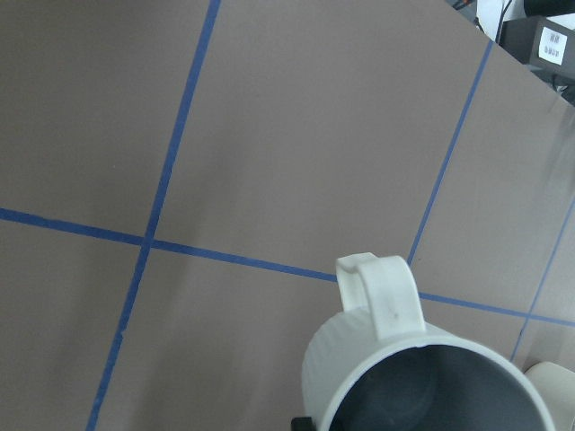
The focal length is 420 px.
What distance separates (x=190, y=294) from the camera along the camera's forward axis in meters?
0.481

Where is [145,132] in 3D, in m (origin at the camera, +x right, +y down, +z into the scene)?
(-0.141, -0.085, 0.416)

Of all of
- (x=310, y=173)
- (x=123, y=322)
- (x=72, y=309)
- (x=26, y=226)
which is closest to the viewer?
(x=26, y=226)

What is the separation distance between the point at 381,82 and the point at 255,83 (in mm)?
179

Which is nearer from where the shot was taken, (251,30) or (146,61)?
(146,61)

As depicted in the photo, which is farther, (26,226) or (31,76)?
(26,226)

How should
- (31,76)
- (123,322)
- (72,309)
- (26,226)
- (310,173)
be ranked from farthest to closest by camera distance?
(310,173)
(123,322)
(72,309)
(26,226)
(31,76)

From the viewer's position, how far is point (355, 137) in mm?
542

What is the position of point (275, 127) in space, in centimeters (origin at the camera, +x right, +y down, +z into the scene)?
(-1.5, -10.5, 48.3)

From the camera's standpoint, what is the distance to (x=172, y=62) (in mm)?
412

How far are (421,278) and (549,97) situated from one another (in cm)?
39.3

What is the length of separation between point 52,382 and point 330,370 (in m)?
0.374

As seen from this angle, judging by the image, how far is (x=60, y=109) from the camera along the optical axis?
37.6 centimetres

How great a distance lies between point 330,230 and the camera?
0.557 m

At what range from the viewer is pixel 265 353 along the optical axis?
553 millimetres

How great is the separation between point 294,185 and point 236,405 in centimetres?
29.9

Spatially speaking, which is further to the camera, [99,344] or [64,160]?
[99,344]

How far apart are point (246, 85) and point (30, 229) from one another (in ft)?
0.842

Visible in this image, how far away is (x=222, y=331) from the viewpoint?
513 millimetres

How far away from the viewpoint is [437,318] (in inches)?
28.16

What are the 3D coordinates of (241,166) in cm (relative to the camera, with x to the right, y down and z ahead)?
(-5.3, -5.8, 47.4)

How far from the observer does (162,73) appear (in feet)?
1.347

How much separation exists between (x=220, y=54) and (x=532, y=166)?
1.974 feet
